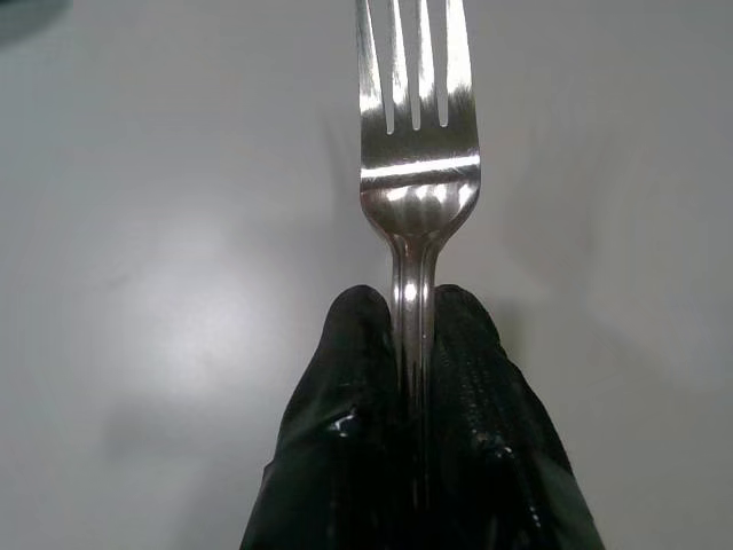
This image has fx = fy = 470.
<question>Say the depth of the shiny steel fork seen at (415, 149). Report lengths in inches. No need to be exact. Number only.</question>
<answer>4</answer>
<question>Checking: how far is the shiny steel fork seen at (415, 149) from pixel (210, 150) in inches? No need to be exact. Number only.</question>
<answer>3</answer>
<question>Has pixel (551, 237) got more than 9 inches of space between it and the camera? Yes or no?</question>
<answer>no</answer>
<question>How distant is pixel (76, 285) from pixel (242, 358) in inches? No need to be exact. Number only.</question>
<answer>2</answer>
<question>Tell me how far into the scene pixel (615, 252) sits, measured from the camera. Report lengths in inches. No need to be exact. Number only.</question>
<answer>6</answer>
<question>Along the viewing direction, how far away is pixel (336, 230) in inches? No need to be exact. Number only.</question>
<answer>6</answer>
